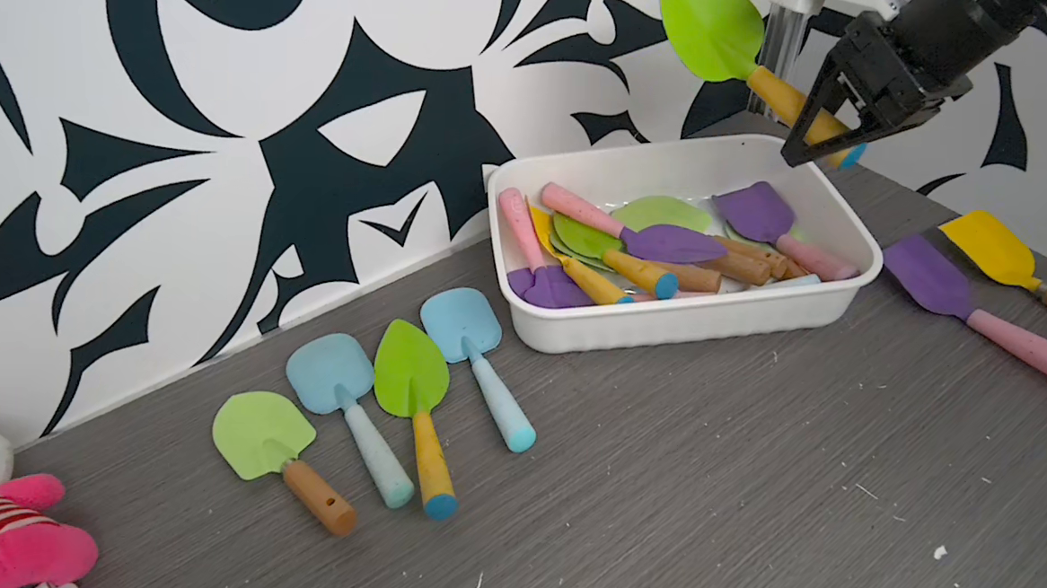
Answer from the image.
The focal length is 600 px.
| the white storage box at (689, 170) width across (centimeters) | 35.6 |
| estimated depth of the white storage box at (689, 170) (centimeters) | 71.8 |
